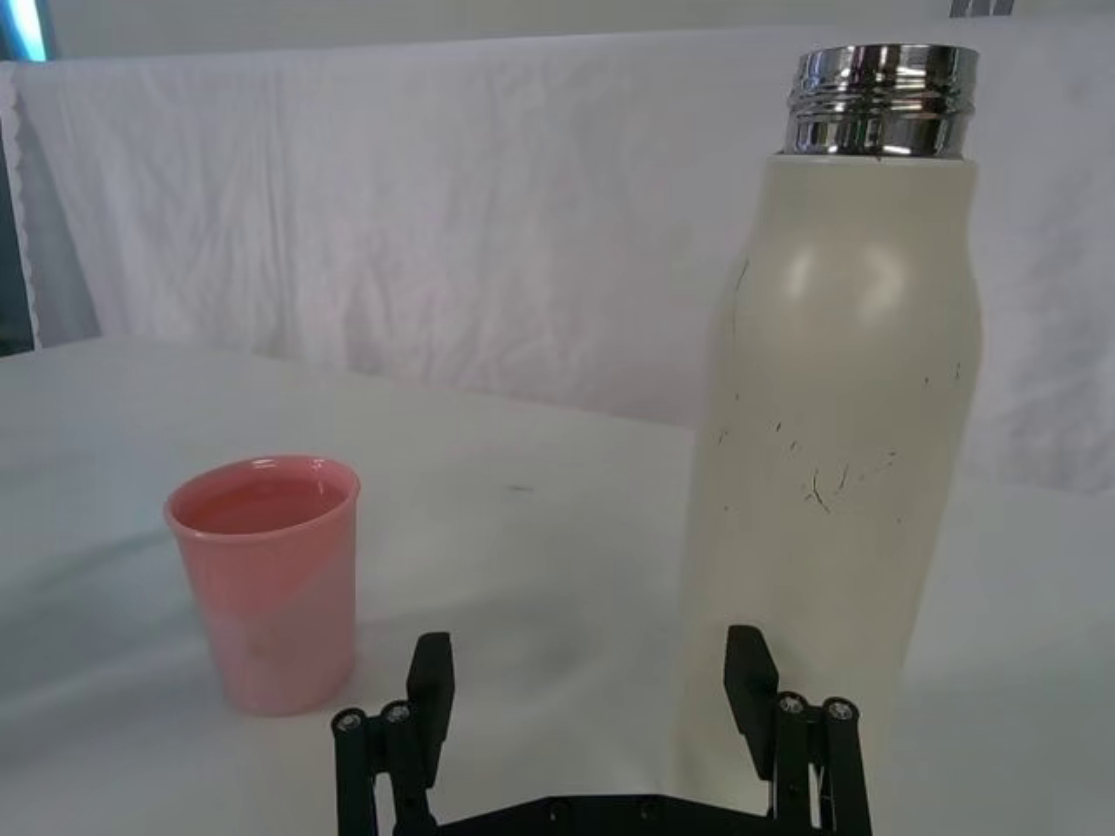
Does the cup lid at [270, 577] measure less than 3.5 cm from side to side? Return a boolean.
False
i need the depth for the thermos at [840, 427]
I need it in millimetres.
152 mm from the camera.
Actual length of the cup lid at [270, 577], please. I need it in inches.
About 3.9 in.
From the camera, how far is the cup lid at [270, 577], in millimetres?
Maybe 236 mm.
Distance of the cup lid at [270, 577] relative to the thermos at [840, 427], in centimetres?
19.0 cm
